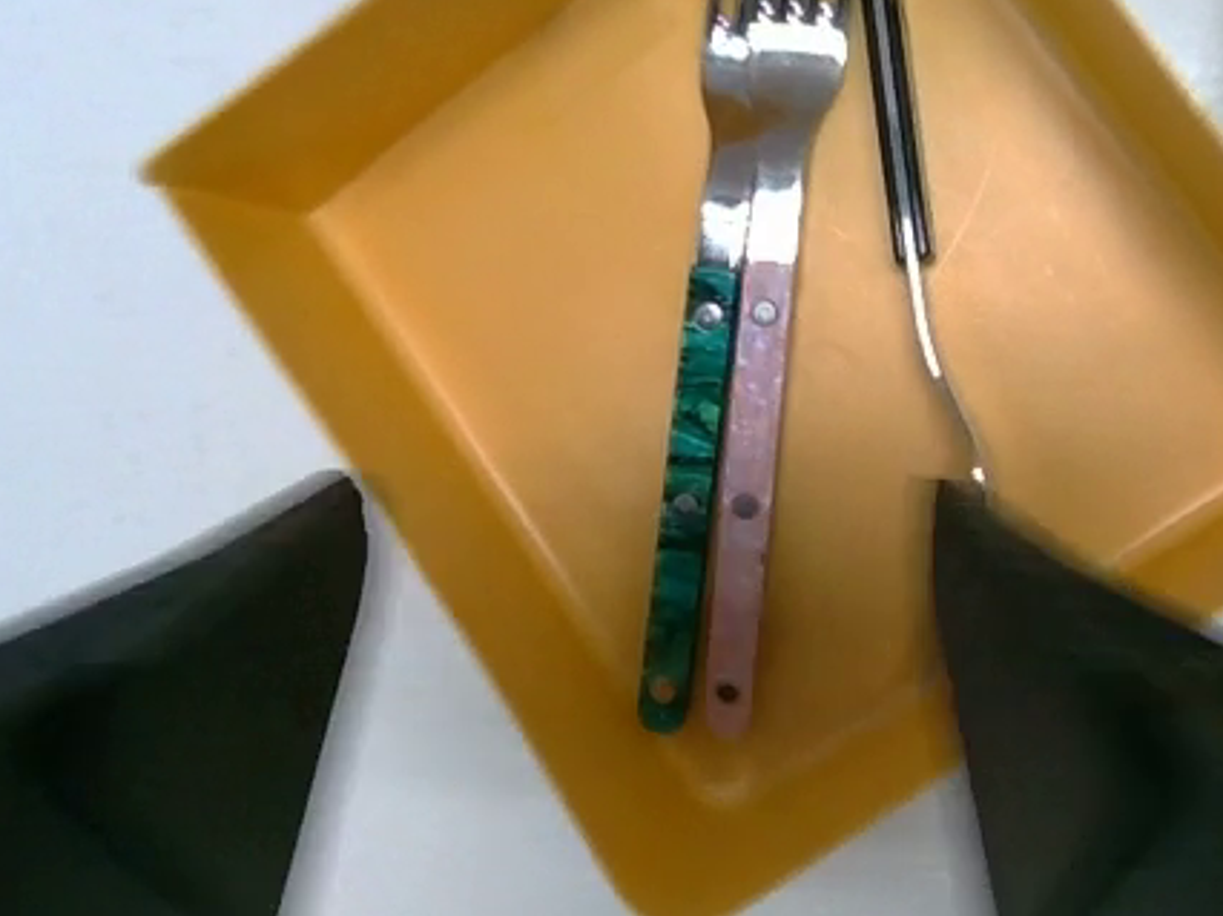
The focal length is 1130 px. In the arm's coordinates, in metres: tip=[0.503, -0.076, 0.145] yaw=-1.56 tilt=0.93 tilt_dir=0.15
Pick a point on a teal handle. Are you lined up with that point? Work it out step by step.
Teal handle: pixel (678, 592)
Where the gripper would land if lowered vertically: (757, 460)
Offset right in the image ~ -0.019 m
Offset up in the image ~ -0.033 m
Image right, in the arm's axes = (cos(yaw), sin(yaw)) = (cos(-1.56), sin(-1.56)) = (0.011, -1.000)
Image up, in the arm's axes = (-sin(yaw), cos(yaw)) = (1.000, 0.011)
Move = offset right * image right + offset up * image up = -0.019 * (0.011, -1.000) + (-0.033) * (1.000, 0.011) = (-0.033, 0.019) m
Target = tip + move = (0.503, -0.076) + (-0.033, 0.019) = (0.470, -0.057) m
Distance to move = sqrt((-0.033)**2 + 0.019**2) = 0.038 m
Lined up (within 0.02 m)? 0.038 >= 0.02, so no
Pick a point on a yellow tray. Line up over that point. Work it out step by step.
Yellow tray: pixel (440, 208)
Where the gripper would land if lowered vertically: (757, 460)
Offset right in the image ~ -0.083 m
Offset up in the image ~ 0.063 m
Image right, in the arm's axes = (cos(yaw), sin(yaw)) = (cos(-1.56), sin(-1.56)) = (0.011, -1.000)
Image up, in the arm's axes = (-sin(yaw), cos(yaw)) = (1.000, 0.011)
Move = offset right * image right + offset up * image up = -0.083 * (0.011, -1.000) + 0.063 * (1.000, 0.011) = (0.062, 0.084) m
Target = tip + move = (0.503, -0.076) + (0.062, 0.084) = (0.565, 0.008) m
Distance to move = sqrt(0.062**2 + 0.084**2) = 0.104 m
Lined up already (within 0.02 m)? 0.104 >= 0.02, so no
